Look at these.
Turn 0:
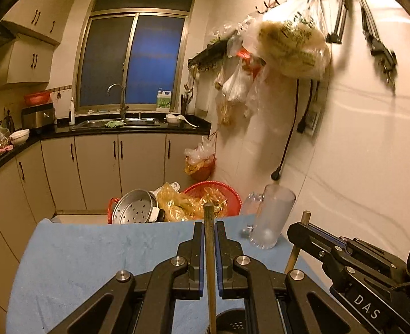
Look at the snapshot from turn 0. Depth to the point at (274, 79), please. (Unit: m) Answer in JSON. {"result_m": 0.517}
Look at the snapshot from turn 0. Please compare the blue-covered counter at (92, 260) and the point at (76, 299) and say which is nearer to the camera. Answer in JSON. {"result": "point at (76, 299)"}
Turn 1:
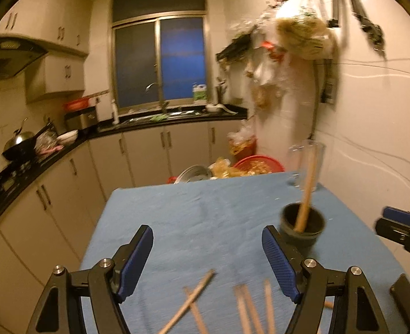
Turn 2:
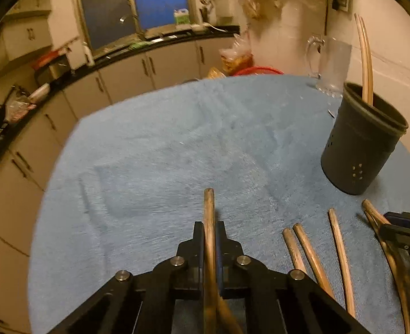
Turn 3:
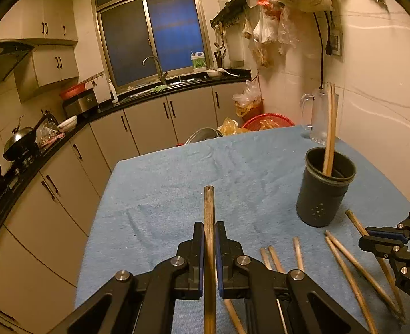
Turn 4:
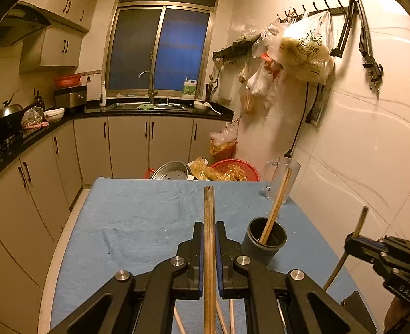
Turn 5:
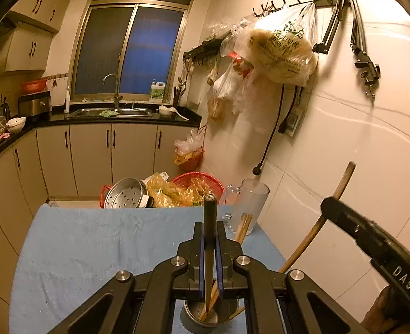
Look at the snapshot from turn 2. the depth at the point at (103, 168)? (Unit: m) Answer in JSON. {"result_m": 0.209}
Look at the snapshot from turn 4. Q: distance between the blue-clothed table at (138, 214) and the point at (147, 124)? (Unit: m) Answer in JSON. {"result_m": 1.108}
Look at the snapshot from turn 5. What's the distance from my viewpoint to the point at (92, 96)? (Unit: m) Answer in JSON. {"result_m": 1.492}
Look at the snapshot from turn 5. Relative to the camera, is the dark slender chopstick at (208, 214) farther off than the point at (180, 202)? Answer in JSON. {"result": false}
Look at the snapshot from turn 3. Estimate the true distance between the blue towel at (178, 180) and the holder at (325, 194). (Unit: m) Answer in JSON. {"result_m": 0.288}
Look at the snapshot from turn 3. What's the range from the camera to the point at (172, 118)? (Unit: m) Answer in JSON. {"result_m": 1.391}
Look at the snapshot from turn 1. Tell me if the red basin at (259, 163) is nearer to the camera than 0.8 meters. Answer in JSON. {"result": false}
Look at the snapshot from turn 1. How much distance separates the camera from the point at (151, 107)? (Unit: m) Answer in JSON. {"result_m": 1.881}
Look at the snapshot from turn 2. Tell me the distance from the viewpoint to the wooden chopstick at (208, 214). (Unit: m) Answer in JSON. {"result_m": 0.122}
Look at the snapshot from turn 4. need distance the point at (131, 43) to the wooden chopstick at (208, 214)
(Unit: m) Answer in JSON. {"result_m": 2.141}
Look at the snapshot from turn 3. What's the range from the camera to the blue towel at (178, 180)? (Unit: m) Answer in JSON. {"result_m": 0.380}
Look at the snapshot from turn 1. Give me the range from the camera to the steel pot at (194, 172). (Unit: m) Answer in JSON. {"result_m": 0.942}
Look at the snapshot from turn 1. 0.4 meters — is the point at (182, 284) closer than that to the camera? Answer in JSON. {"result": true}
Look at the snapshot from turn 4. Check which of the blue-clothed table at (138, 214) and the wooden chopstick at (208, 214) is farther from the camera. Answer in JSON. {"result": "blue-clothed table"}
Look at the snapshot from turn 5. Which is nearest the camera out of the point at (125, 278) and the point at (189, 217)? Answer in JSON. {"result": "point at (125, 278)"}
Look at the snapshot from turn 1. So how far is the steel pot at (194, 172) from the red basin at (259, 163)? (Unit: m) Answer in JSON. {"result_m": 0.377}
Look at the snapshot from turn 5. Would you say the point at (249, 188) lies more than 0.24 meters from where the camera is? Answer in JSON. {"result": true}
